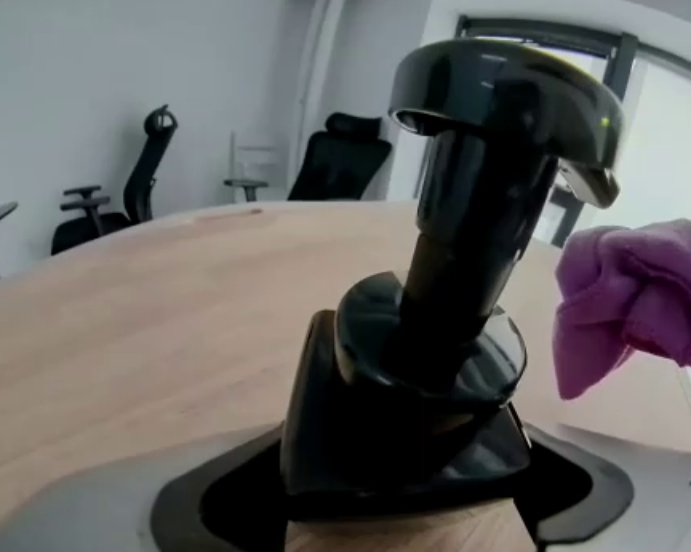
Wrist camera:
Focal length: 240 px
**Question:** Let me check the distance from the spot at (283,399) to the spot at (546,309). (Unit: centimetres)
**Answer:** 31.6 centimetres

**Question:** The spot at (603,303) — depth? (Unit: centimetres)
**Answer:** 6.1 centimetres

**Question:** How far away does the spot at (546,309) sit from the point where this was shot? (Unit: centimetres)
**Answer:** 24.2 centimetres

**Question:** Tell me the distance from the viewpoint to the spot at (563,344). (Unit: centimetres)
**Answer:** 8.2 centimetres

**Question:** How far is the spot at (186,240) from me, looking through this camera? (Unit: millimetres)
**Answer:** 297 millimetres

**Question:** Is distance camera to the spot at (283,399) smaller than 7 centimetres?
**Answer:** no

